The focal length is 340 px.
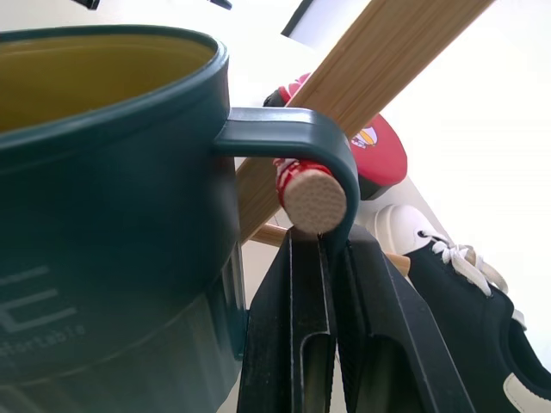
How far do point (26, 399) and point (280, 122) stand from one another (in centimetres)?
8.0

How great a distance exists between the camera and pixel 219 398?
0.365ft

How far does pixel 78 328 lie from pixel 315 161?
55 mm

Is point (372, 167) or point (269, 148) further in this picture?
point (372, 167)

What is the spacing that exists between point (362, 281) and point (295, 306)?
0.015 m

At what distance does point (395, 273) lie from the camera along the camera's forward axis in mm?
70

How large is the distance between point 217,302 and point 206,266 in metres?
0.015

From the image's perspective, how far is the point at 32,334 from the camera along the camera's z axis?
60 millimetres

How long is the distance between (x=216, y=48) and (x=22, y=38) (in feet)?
0.188

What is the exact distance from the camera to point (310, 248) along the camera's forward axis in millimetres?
73

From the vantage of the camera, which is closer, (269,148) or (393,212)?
(269,148)

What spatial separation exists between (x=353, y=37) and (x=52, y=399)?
11.3cm

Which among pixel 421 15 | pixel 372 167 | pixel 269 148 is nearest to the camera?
pixel 269 148

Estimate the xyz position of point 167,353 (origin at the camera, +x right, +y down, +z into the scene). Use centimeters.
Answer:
(-2.5, 3.5, 8.1)

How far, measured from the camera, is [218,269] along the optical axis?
0.266 feet

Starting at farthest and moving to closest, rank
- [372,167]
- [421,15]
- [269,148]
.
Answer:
[372,167]
[421,15]
[269,148]

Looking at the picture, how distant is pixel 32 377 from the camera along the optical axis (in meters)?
0.067

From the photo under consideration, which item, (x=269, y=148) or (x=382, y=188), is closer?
(x=269, y=148)

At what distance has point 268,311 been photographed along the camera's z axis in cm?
6.4

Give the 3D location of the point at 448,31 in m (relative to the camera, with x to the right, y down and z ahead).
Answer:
(0.049, -0.048, 0.092)

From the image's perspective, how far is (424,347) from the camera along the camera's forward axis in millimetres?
58

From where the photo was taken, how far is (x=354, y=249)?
7.3cm

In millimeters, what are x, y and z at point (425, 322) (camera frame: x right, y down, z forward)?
(28, 21, 62)
